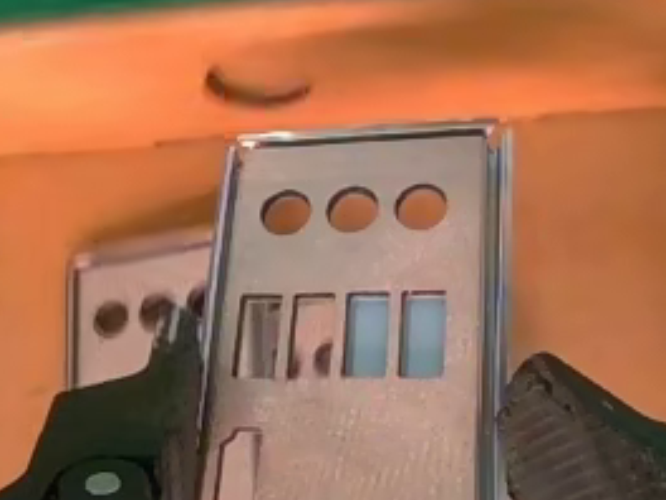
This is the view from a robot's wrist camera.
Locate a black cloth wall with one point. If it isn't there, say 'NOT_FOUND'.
NOT_FOUND

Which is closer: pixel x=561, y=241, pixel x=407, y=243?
pixel x=407, y=243

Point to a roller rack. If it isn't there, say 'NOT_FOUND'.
NOT_FOUND

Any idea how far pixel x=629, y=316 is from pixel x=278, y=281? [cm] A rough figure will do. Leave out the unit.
7

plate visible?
Yes

